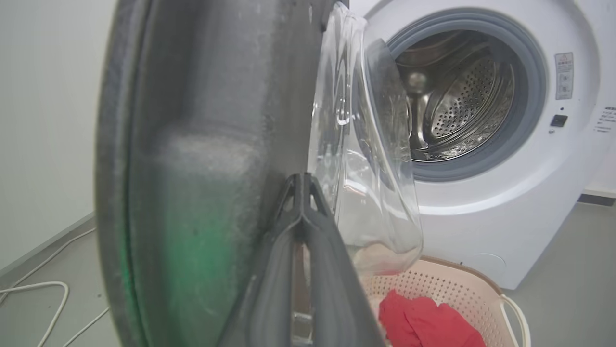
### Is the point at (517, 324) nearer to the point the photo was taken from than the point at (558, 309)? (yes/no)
yes

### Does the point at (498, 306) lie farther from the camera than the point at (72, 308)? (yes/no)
no

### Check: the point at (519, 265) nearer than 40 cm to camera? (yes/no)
no

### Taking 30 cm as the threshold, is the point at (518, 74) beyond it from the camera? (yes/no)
yes

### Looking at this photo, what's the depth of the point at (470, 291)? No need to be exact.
around 53 cm

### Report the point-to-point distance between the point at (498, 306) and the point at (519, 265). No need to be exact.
around 18 cm

